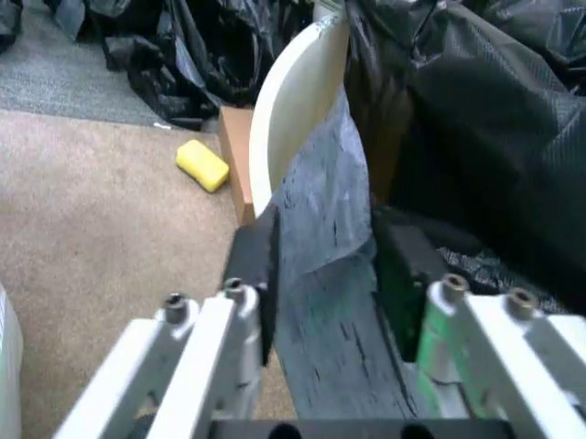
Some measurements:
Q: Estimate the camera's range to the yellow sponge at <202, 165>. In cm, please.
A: 65.3 cm from the camera.
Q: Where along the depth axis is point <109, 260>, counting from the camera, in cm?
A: Maybe 48.8 cm.
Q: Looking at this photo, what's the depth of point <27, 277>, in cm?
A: Roughly 43.2 cm from the viewpoint.
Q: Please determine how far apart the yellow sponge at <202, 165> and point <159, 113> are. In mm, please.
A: About 196 mm apart.
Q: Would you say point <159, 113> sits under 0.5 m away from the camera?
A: No
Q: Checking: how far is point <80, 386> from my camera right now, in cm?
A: It's roughly 37.7 cm from the lens.
